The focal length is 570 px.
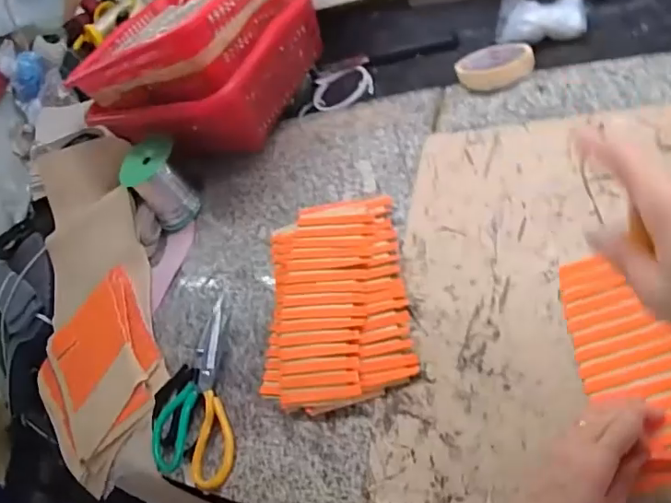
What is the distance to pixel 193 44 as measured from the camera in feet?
2.121

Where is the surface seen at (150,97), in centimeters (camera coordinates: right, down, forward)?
(-26.9, -19.6, 74.5)

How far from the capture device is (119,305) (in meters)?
0.733

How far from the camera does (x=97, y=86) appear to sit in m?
0.800

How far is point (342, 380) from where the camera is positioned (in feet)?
1.644

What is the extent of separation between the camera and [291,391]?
530mm

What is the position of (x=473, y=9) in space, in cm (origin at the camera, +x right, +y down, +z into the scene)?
(17.4, -32.6, 70.1)

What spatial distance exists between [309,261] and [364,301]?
74 mm

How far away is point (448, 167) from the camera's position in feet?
1.910

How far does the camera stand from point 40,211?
34.94 inches

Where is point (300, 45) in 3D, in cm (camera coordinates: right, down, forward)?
(-6.2, -28.5, 77.6)

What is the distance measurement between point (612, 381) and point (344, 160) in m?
0.410

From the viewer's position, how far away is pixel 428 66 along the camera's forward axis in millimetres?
726

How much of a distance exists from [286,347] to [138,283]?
31.6 cm

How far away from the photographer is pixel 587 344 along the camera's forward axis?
0.406 meters
